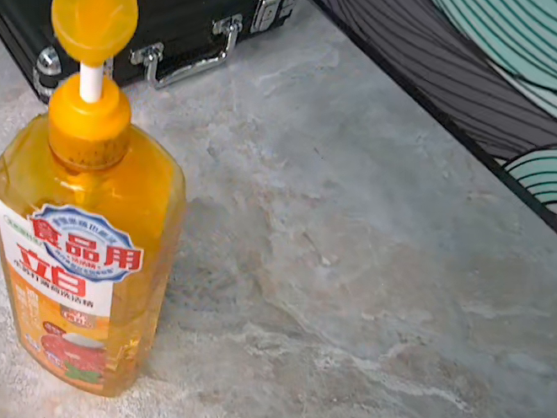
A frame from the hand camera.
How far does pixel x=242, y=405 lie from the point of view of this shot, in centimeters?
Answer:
Close to 40.7 centimeters.
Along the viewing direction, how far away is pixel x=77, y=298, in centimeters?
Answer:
Its depth is about 26.8 centimeters.
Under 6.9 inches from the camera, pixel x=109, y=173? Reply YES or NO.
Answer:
NO
